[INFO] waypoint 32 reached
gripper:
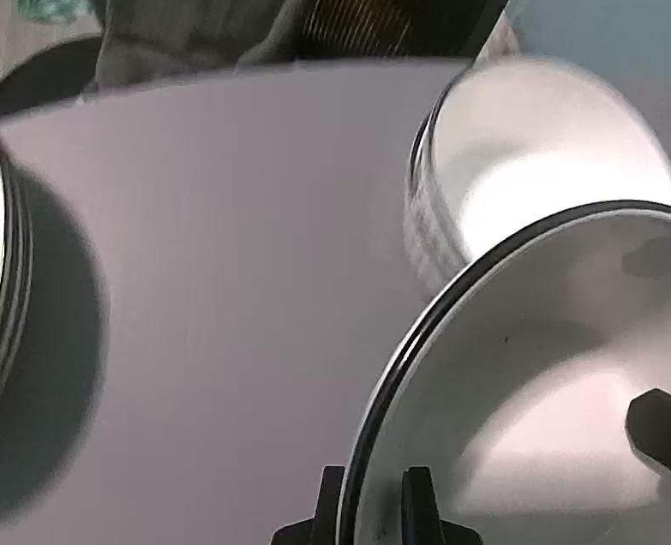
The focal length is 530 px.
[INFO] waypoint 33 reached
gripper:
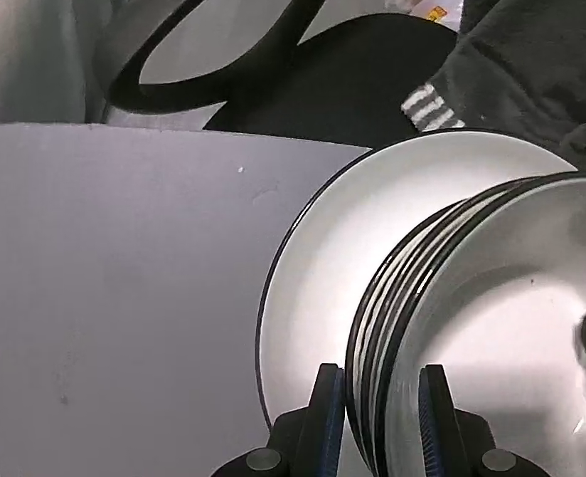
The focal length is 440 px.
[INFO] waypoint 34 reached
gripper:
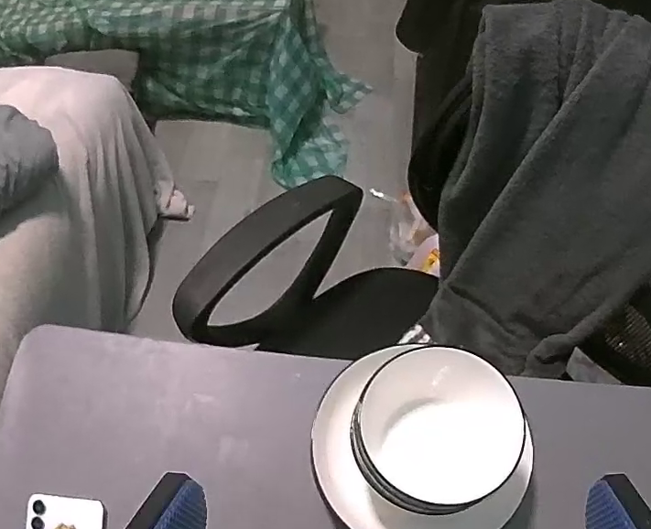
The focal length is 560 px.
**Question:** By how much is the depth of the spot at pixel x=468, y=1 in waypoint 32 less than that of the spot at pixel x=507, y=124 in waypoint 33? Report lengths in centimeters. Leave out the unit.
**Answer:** 6.6

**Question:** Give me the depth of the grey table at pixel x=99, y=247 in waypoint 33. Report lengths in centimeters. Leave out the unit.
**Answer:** 18.5

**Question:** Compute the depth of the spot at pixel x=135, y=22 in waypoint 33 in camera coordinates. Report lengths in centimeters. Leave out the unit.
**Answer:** 26.5

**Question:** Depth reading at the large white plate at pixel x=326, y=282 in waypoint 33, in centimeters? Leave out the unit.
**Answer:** 16.1

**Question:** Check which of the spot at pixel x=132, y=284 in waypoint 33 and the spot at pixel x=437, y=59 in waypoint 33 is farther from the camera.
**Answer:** spot at pixel x=437, y=59 in waypoint 33

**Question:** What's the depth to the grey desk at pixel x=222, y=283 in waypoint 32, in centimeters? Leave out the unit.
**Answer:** 21.6

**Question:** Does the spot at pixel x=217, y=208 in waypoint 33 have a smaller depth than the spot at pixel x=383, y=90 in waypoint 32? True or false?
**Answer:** True.

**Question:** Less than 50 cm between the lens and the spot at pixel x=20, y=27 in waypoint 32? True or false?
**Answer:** False.

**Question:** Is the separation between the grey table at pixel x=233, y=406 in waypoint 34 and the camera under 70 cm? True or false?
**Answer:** True.

